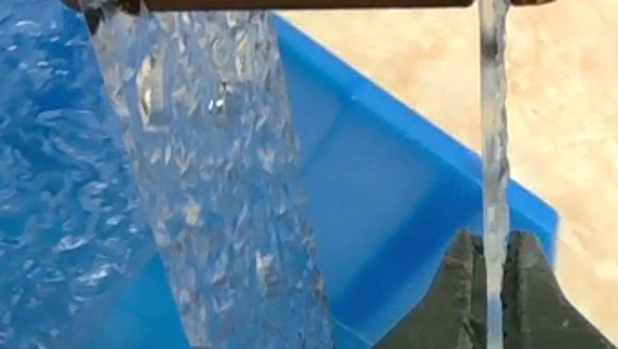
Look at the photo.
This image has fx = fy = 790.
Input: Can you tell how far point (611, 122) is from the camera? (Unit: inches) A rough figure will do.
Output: 19in or so.
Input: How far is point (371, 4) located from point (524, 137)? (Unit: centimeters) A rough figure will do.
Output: approx 34cm
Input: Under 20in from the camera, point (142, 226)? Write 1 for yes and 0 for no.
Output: 1
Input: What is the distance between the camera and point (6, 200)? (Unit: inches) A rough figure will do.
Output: Its depth is about 8in.
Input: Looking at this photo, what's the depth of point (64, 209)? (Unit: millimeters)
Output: It's 210mm away.
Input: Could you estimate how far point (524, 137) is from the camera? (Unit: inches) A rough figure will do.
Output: 17in or so.
